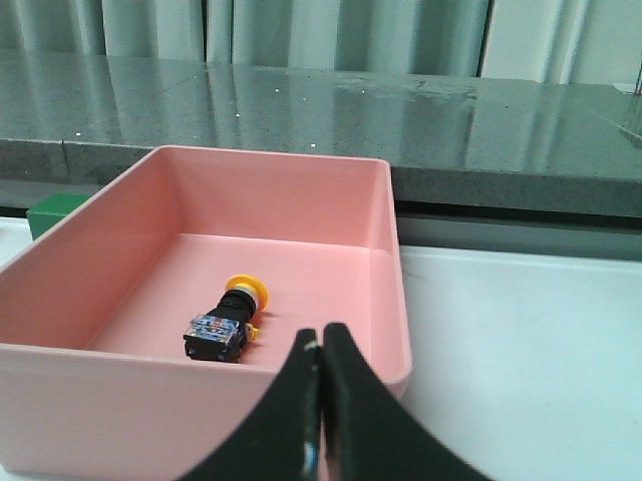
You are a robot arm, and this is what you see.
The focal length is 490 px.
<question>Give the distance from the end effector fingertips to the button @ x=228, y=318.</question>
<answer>10 inches</answer>
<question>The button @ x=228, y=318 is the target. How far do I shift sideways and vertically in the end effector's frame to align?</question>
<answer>3 inches to the left; 5 inches down</answer>
